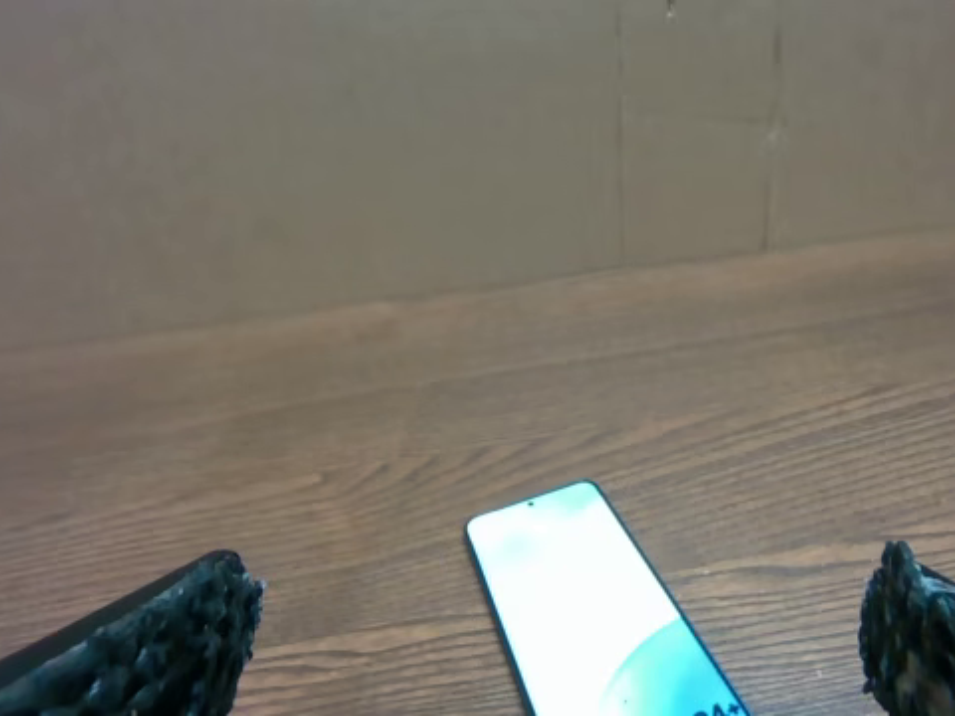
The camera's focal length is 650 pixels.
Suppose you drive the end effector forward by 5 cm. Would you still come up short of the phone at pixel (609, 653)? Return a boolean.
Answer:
true
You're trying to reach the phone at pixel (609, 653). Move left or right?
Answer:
Right.
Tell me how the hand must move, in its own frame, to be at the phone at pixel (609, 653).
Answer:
1.7 cm right, 15.3 cm down and 11.4 cm forward.
